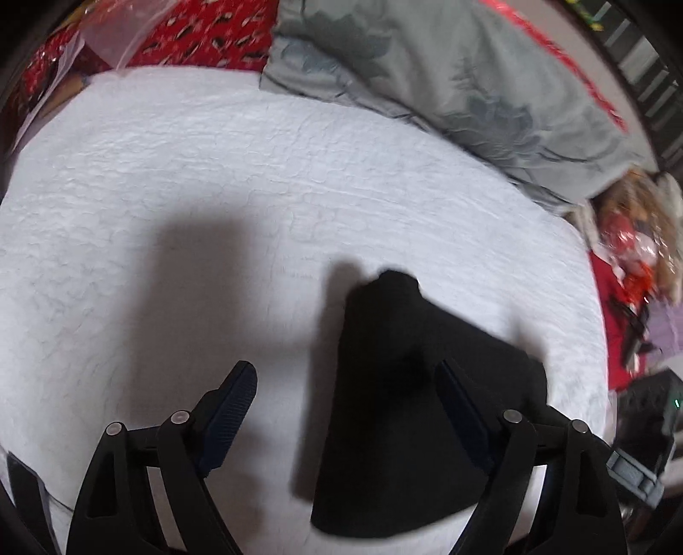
[INFO] measured depth of the grey floral pillow seen at (469, 84) (cm): 23
[INFO] white quilted bed visible: yes
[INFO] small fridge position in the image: not in the image
[INFO] camera depth of point (226, 309) (cm): 13
